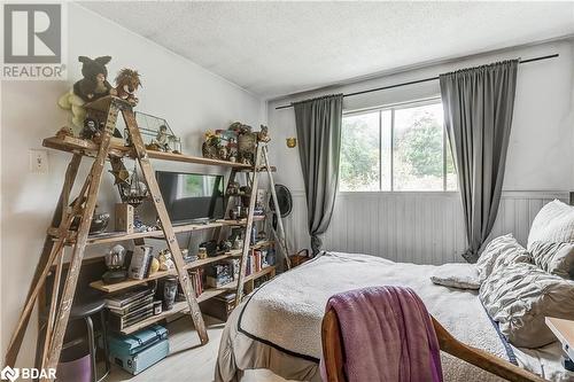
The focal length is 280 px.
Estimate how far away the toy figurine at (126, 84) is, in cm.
181.1
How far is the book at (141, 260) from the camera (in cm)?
189.6
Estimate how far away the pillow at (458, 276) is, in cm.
181.2
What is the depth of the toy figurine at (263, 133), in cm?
302.3
